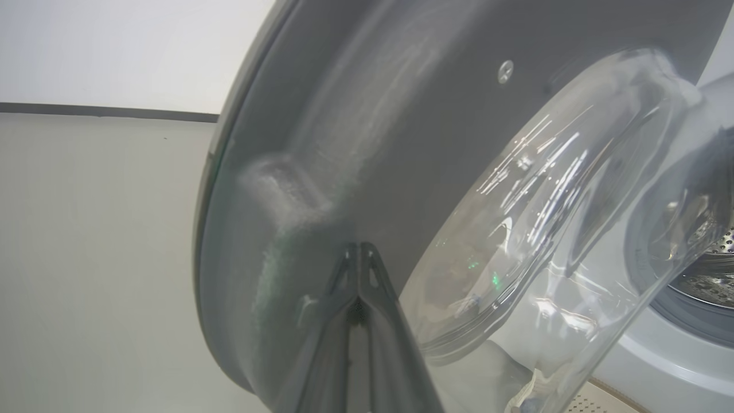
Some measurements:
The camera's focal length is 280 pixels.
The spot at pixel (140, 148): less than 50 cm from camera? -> No
